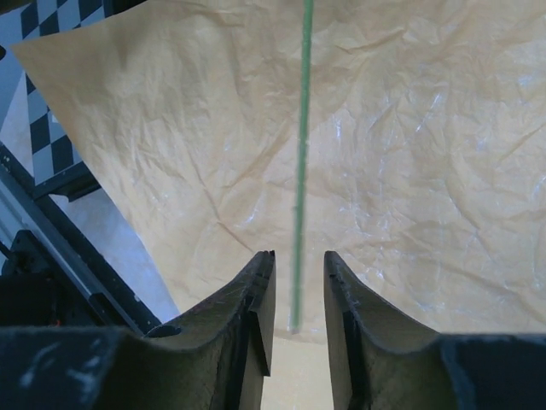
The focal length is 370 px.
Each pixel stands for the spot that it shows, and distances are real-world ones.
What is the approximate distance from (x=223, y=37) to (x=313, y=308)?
0.23 meters

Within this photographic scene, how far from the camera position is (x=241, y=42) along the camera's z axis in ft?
1.01

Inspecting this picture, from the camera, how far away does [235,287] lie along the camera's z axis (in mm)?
103

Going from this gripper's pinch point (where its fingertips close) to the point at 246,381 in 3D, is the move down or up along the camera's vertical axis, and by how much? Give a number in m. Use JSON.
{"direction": "down", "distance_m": 0.019}

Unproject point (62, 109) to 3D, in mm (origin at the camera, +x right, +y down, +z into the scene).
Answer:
(-173, -79, 321)

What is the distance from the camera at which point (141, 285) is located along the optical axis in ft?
1.23

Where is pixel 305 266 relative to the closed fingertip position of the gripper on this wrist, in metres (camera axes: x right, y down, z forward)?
(0.015, 0.024, 0.128)

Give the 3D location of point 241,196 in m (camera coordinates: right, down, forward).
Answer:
(-0.025, -0.007, 0.309)

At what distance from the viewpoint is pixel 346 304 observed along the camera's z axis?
88 mm

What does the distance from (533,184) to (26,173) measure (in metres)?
0.58

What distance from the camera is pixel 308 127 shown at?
27.8 cm

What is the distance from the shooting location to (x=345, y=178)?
0.26 m

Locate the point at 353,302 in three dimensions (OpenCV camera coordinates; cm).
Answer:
(2.0, 2.4, 8.9)

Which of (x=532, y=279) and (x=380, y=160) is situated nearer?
(x=532, y=279)

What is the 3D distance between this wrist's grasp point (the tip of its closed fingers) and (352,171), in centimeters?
13.0

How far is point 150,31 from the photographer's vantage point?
332 mm

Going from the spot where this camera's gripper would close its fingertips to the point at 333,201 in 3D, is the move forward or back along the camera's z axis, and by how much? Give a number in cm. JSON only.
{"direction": "forward", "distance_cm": 11.9}

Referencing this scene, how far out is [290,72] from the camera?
28.7 cm

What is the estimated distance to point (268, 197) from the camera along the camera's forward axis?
297 mm

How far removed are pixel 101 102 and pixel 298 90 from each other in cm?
17.4

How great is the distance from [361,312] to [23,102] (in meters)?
0.58

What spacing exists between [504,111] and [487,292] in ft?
0.36

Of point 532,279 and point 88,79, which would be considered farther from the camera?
point 88,79

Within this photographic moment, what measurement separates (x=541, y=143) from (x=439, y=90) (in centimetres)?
6.9

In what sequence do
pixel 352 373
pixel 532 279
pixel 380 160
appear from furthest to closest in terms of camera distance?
1. pixel 380 160
2. pixel 532 279
3. pixel 352 373

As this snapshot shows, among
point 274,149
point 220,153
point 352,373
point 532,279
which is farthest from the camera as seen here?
point 220,153

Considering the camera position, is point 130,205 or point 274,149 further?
point 130,205
